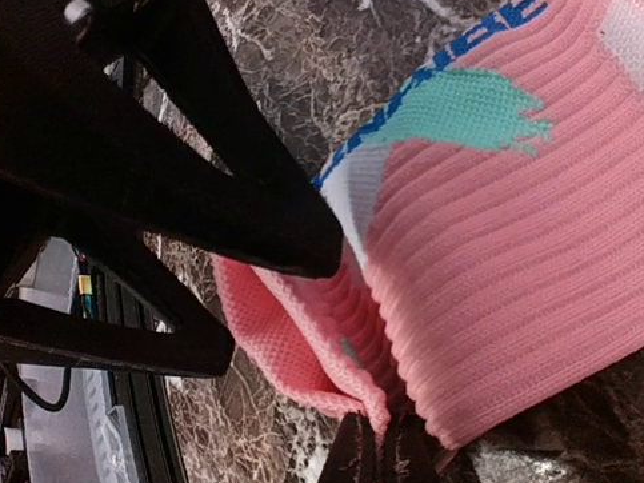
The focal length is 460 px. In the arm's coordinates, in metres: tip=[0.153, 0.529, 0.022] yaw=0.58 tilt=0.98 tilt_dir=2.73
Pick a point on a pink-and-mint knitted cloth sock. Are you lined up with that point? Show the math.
Pink-and-mint knitted cloth sock: pixel (592, 164)
Going straight down, the gripper lands at: (404, 428)
Error right in the image ≈ 0.052 m
Error up in the image ≈ 0.052 m
Image right, in the arm's axes = (cos(yaw), sin(yaw)) = (cos(0.58), sin(0.58)) = (0.836, 0.548)
Image up, in the arm's axes = (-sin(yaw), cos(yaw)) = (-0.548, 0.836)
Move = error right · image right + error up · image up = 0.052 · (0.836, 0.548) + 0.052 · (-0.548, 0.836) = (0.015, 0.072) m
New position = tip + move = (0.153, 0.529) + (0.015, 0.072) = (0.168, 0.601) m
Distance to move = √(0.015² + 0.072²) = 0.074 m
Lined up (within 0.02 m)? 0.074 ≥ 0.02, so no
